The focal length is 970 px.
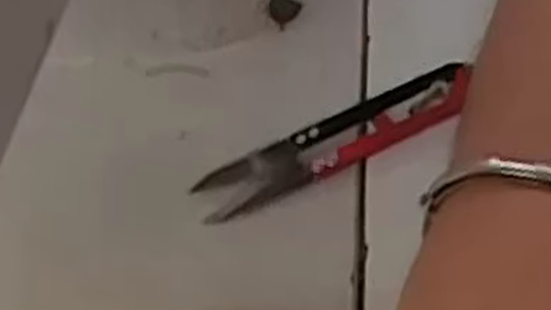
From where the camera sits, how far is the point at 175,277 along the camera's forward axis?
313 mm

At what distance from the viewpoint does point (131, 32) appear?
365 millimetres

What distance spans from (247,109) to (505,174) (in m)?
0.134

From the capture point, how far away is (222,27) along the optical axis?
36.2cm

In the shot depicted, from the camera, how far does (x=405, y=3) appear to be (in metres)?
0.362

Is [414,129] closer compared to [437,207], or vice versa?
[437,207]

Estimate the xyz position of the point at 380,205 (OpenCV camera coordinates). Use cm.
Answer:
(3.5, 1.7, 32.2)

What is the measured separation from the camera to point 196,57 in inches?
14.48

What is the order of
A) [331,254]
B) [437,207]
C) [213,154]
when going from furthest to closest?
1. [213,154]
2. [331,254]
3. [437,207]

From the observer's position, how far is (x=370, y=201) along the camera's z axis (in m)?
0.322

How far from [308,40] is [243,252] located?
0.100m

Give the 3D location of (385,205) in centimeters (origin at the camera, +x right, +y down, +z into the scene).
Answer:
(3.7, 1.7, 32.3)

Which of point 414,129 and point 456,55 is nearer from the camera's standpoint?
point 414,129

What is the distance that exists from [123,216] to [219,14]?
3.23 inches

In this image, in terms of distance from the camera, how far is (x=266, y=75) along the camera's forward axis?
1.212ft

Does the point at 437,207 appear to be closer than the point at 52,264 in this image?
Yes

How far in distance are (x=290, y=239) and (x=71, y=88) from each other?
0.116m

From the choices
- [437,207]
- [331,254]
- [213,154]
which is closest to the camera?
[437,207]

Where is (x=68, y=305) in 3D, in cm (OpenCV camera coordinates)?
(-6.7, 4.9, 32.0)

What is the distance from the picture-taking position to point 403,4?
0.362 metres

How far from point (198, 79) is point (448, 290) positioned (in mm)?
160

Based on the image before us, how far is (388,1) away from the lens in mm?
363

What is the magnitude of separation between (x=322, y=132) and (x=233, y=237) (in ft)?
0.161
